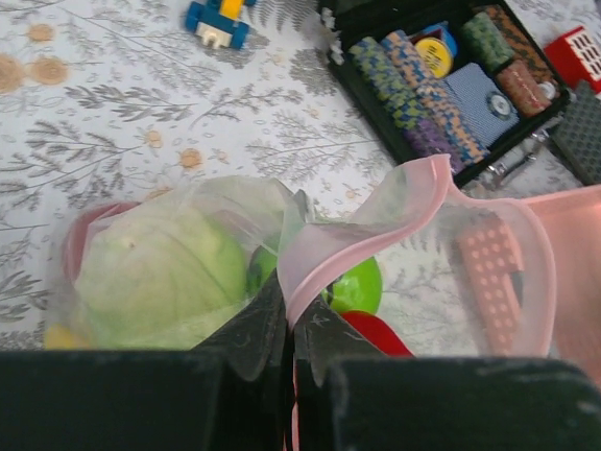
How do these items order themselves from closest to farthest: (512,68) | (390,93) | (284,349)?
(284,349), (390,93), (512,68)

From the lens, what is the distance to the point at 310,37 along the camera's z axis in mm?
508

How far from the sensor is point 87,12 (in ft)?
1.38

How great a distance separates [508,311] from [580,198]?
0.560ft

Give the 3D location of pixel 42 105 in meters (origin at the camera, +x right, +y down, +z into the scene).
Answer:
(-0.221, -0.102, 0.379)

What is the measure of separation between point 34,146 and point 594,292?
2.054 ft

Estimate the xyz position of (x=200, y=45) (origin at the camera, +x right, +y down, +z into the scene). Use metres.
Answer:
(-0.101, -0.183, 0.453)

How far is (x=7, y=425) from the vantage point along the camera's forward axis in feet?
0.10

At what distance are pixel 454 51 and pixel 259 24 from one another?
25.4cm

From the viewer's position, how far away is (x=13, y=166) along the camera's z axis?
35.7 centimetres

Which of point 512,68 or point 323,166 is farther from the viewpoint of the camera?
point 512,68

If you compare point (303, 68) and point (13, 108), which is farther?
point (303, 68)

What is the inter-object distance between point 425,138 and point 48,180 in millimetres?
357

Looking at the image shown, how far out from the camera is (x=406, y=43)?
49.3cm

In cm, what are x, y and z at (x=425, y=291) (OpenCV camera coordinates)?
(12.9, 6.8, 46.4)

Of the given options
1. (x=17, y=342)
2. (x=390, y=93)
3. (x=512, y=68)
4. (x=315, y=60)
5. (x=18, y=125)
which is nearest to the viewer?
(x=17, y=342)

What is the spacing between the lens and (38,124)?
373 millimetres

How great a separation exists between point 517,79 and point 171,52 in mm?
414

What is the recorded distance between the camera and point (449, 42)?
56.8 cm

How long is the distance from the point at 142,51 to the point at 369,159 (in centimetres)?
25.4

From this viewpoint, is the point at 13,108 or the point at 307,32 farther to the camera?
the point at 307,32

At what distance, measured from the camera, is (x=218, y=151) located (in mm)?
426

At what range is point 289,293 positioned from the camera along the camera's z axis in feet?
0.37
